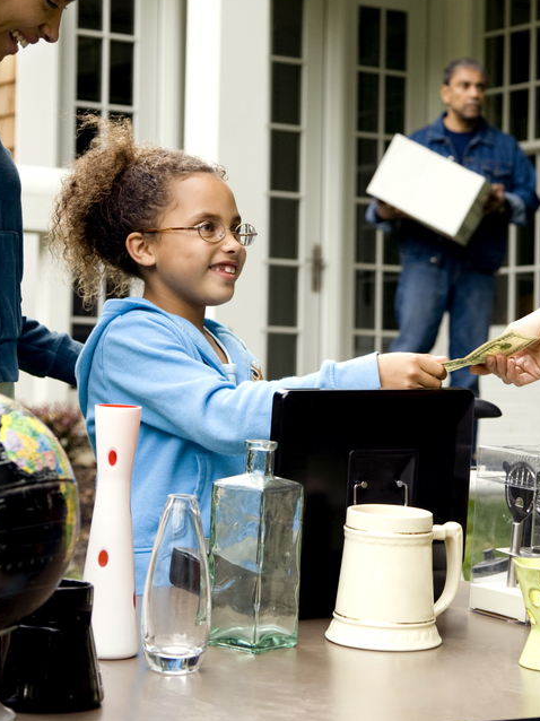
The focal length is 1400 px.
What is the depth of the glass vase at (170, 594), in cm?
177.0
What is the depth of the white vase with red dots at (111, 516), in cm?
181.4
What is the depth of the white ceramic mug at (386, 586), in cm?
199.3
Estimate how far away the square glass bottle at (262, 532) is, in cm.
194.5
